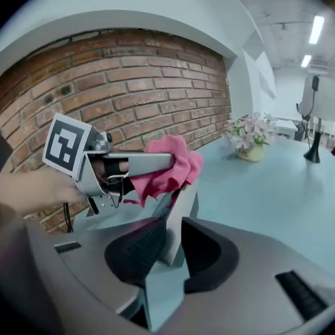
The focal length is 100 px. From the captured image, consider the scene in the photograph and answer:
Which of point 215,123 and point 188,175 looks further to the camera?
point 215,123

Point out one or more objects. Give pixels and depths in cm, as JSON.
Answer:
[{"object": "cloth", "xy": [170, 169], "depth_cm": 14.8}]

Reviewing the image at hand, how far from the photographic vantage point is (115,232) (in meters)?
0.067

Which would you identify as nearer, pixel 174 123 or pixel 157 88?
pixel 157 88

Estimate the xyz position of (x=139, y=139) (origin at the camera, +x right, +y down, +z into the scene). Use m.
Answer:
(-0.120, -0.116, 0.399)

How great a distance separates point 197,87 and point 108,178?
64.5 centimetres

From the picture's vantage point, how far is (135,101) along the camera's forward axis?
13.52 inches

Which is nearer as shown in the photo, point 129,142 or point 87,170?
point 87,170

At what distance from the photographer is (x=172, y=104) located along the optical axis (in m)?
0.428

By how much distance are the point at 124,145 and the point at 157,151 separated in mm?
272

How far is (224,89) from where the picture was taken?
0.586 m

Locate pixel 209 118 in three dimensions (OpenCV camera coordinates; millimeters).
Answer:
(278, -328, 580)

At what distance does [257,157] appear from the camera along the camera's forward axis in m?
0.302

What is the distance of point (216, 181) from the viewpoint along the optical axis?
299 millimetres

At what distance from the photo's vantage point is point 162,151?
160 millimetres

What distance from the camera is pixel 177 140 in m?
0.151

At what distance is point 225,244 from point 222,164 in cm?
37.5

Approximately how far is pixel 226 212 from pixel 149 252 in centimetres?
20.4
